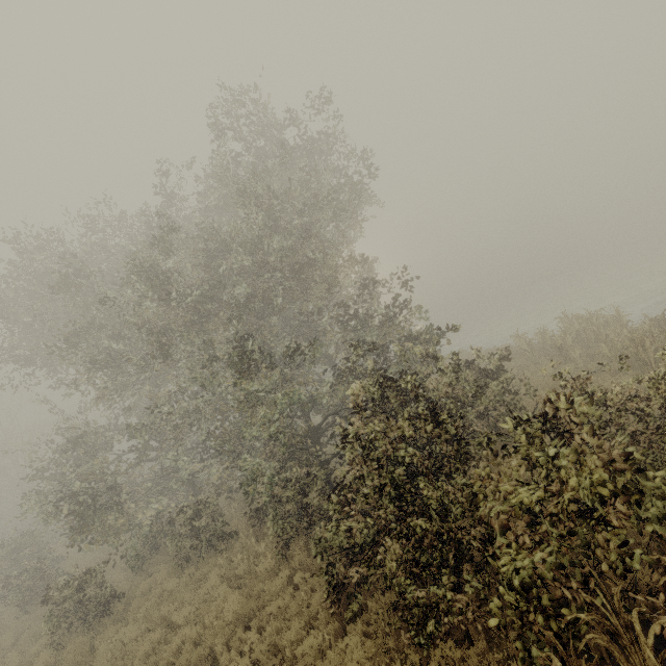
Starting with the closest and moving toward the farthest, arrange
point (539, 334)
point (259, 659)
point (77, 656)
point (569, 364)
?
point (259, 659) → point (77, 656) → point (569, 364) → point (539, 334)

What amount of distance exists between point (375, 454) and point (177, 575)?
38.2 ft

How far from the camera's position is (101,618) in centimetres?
1148

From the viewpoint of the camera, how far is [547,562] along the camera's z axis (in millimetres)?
4445

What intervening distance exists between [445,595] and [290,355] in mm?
6167

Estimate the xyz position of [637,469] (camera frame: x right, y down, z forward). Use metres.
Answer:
(3.92, 1.76, 4.29)

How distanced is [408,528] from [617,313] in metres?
16.6

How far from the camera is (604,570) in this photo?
424 cm

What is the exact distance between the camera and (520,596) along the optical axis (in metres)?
4.66

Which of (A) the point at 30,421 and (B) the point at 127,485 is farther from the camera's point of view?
(A) the point at 30,421

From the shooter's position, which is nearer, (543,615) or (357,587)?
(543,615)

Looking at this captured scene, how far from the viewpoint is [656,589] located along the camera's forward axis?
5.21 metres

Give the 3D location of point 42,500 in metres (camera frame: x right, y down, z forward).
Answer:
(-14.19, 8.15, 16.25)

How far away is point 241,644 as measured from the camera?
25.8 feet

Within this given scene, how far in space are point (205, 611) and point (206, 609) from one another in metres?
0.08

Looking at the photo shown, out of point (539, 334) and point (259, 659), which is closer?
point (259, 659)

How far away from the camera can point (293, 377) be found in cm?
1210

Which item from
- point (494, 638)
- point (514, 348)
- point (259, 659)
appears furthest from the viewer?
point (514, 348)

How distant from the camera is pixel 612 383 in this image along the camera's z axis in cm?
676

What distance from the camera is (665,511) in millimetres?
4305

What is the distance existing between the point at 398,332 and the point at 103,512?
1337cm
